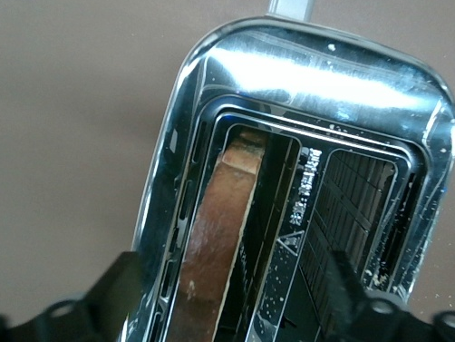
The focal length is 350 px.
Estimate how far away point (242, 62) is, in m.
0.164
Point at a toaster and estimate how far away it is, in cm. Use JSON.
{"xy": [357, 122], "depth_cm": 17.1}
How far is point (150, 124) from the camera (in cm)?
34.8
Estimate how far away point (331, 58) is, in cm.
16.6
